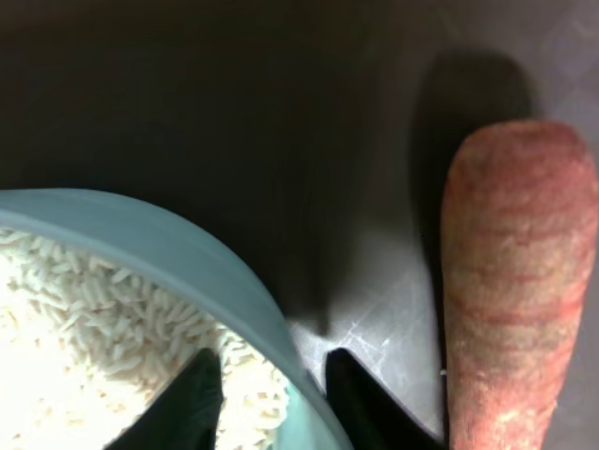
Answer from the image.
Q: Let me know whether the spot at pixel <519, 126> is farther from the camera than 0.17 meters. Write 1 for yes and 0 for no.
A: 0
Q: Now find how far the spot at pixel <300, 214> is from the spot at pixel <257, 24>. [meters]
A: 0.041 meters
Q: Estimate how far from the lens the spot at pixel <257, 24> is. [meters]
A: 0.079 meters
Q: How far away does the spot at pixel <58, 380> sit from the point where this was shot? [meters]
A: 0.094 meters
Q: camera to the spot at pixel <59, 91> distance pls
[meters]
A: 0.081 meters
Q: Estimate the camera's range to the spot at pixel <532, 430>. [meters]
A: 0.092 meters
Q: What is the depth value of the spot at pixel <300, 214>? [meters]
A: 0.094 meters
